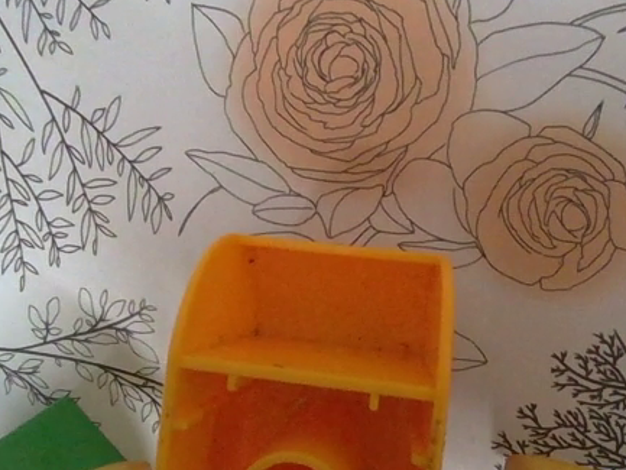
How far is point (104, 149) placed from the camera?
0.346ft

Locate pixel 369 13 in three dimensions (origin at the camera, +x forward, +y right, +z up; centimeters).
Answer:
(9.5, 0.9, 3.6)

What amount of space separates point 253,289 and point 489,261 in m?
0.040

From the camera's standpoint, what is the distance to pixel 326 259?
86mm

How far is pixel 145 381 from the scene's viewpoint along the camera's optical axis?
10.9 cm

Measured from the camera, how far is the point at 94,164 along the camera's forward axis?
10.6 centimetres

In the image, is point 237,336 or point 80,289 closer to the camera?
point 237,336

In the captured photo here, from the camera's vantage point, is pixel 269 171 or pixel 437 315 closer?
pixel 437 315

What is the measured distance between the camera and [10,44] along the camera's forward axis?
10.6 cm

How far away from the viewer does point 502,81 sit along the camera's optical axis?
9.3cm

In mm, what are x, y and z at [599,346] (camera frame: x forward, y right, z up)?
(94, 49, -19)

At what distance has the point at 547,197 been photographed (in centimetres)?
9.3

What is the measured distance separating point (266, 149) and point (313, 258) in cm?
2.4

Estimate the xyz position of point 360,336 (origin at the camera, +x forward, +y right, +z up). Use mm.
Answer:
(90, 8, -16)

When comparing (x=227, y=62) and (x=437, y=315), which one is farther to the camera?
(x=227, y=62)

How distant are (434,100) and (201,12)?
4.3 cm

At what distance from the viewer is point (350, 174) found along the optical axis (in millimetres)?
98

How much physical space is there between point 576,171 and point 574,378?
3.5 cm

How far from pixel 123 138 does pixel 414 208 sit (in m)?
0.054

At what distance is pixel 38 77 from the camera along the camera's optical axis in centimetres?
10.6

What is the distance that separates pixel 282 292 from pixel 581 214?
51 millimetres
